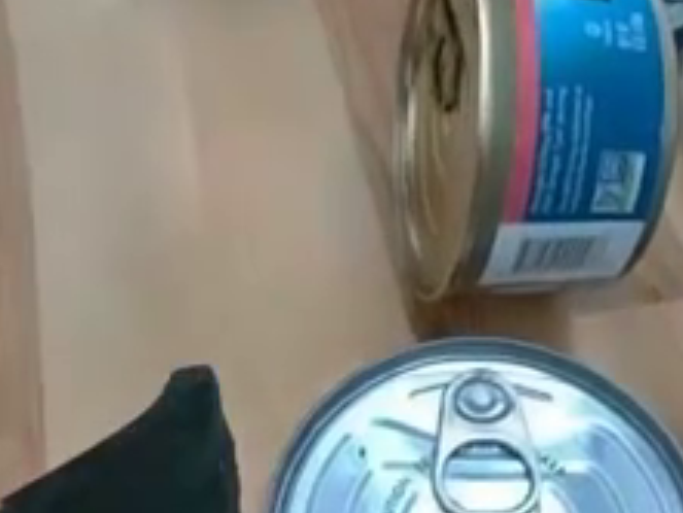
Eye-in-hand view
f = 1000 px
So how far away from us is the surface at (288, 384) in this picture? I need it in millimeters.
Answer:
242mm
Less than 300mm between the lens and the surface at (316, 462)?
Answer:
yes
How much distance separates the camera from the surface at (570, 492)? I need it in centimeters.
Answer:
19.5cm
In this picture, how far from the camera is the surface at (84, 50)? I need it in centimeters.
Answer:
30.6cm
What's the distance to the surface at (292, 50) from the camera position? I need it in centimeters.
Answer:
31.0cm
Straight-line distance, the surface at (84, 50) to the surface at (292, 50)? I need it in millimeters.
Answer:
61mm
